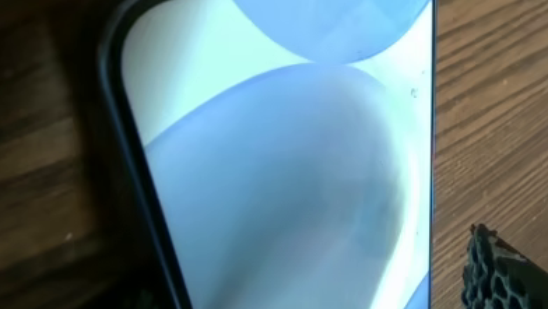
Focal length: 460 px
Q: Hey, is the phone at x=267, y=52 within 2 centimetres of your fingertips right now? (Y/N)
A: N.
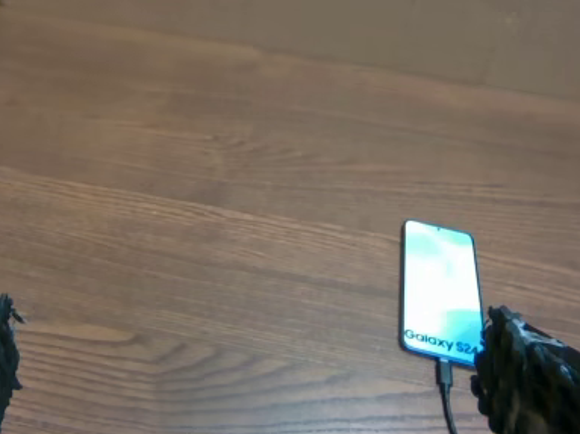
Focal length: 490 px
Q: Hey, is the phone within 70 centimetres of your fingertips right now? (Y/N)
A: Y.
